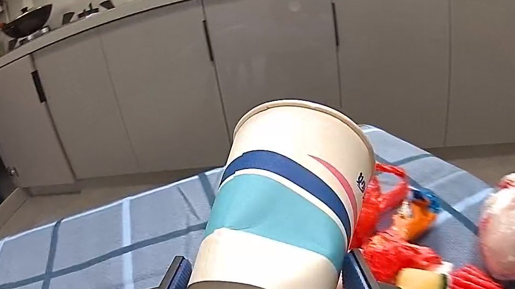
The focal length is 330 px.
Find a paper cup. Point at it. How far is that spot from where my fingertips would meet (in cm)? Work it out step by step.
Where the fingertips would meet: pixel (263, 262), depth ≈ 13.1 cm
Paper cup: pixel (298, 169), depth ≈ 12.1 cm
Forward = object depth - fingertip depth = 12.1 - 13.1 = -1.0 cm
Right of the fingertips ≈ 1.3 cm
Down from the fingertips ≈ -3.7 cm
Total distance = √(forward² + right² + down²) = √((-1.0)² + 1.3² + (-3.7)²) = 4.0 cm
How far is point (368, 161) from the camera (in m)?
0.14
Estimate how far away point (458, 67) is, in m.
1.01
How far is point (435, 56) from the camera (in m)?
1.00
